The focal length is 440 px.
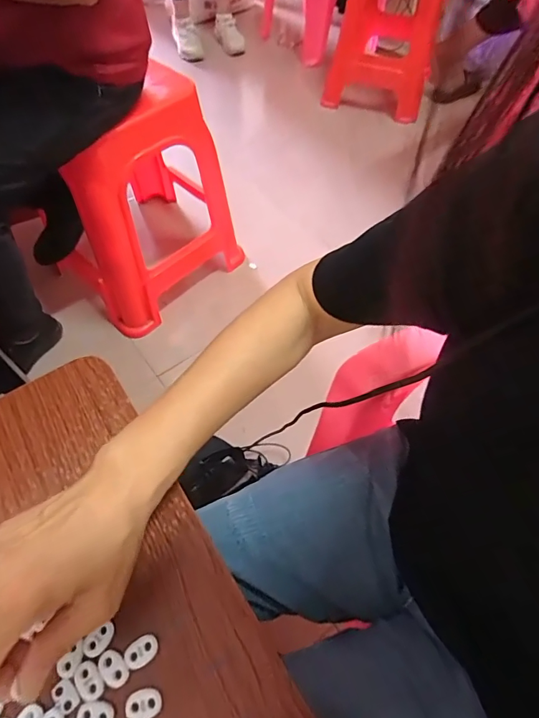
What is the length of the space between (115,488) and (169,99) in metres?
0.752

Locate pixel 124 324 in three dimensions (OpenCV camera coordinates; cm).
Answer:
(-34.7, -8.6, 102.6)

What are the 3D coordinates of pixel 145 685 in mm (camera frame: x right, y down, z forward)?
(-82, 214, 296)

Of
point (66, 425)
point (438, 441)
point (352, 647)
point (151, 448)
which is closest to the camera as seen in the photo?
point (151, 448)

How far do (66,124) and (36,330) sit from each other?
45.9 cm

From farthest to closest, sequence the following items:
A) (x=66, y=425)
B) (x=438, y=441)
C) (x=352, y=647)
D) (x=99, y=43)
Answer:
(x=99, y=43)
(x=438, y=441)
(x=352, y=647)
(x=66, y=425)

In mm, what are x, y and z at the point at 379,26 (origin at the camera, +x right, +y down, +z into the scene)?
(406, -1244, 1580)

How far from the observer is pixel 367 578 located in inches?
17.55

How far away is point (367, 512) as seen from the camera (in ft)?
1.513

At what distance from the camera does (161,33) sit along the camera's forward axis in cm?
189.5

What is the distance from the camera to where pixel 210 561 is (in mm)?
339

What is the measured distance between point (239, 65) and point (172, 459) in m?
1.982

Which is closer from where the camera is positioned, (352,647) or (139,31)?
(352,647)

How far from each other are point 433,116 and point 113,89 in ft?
4.281

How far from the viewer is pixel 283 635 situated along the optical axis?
54.2 cm

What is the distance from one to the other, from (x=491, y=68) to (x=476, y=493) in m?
1.788

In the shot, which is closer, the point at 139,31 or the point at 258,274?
the point at 139,31

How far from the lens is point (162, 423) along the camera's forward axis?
30.9cm

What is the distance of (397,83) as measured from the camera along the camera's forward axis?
1.443 meters

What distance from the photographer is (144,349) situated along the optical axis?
102.0cm

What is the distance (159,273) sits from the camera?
0.966 meters

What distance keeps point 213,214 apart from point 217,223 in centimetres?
2.4

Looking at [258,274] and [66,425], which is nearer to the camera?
[66,425]
